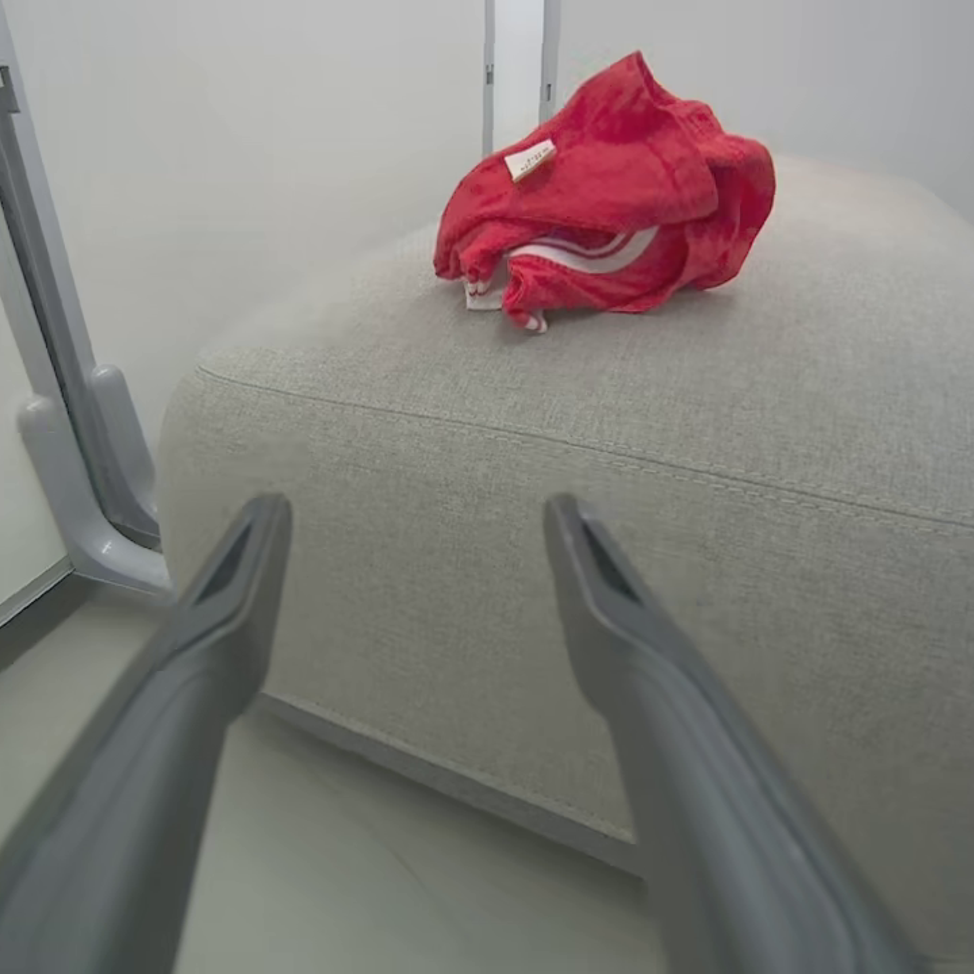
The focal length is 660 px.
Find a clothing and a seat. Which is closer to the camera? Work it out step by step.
Clothing: at (627, 191), depth ≈ 32.2 cm
Seat: at (789, 447), depth ≈ 27.3 cm
Compare the depths: 27.3 < 32.2
Closer: seat
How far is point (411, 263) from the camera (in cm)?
47.0
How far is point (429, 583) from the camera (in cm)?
33.4
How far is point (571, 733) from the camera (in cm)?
33.5
